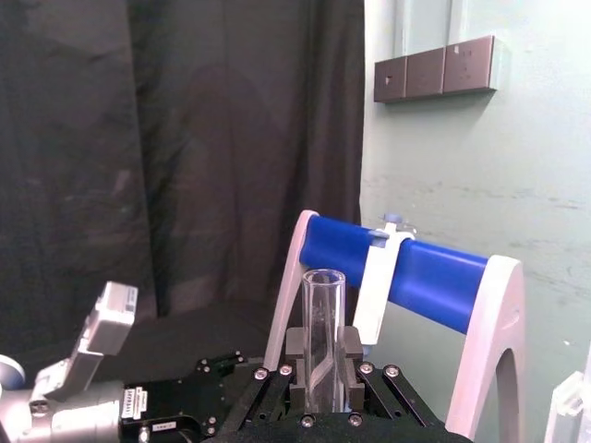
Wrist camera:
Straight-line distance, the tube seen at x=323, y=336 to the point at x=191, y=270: 0.718 m.
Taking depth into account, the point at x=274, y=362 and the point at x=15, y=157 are 0.530 m apart.
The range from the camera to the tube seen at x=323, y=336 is 0.139 m.
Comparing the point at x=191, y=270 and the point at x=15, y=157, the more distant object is the point at x=191, y=270.
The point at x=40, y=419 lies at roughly 0.304 m from the camera.
